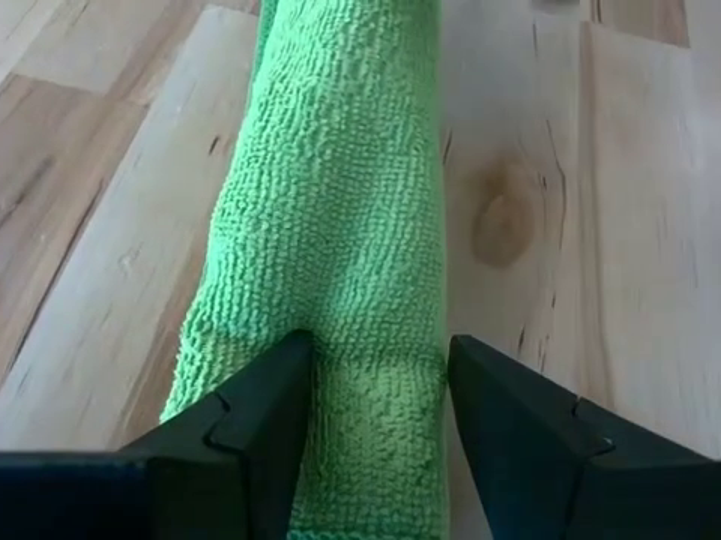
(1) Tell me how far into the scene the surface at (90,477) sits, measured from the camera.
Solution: 3.3 cm
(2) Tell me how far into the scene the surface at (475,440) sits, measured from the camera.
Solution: 9.1 cm
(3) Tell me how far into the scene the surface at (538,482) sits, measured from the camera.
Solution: 6.9 cm
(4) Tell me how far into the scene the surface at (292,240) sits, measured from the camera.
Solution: 10.8 cm
